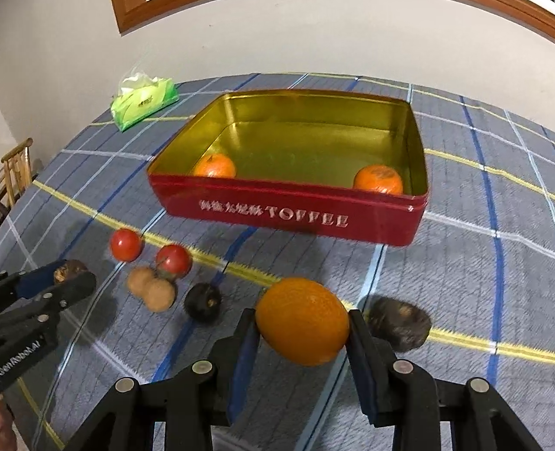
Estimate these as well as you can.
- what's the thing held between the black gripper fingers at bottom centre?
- an orange round fruit
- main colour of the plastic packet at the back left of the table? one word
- green
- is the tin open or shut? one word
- open
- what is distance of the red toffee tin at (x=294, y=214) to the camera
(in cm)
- 19.6 centimetres
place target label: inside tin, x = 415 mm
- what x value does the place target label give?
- The label gives x = 415 mm.
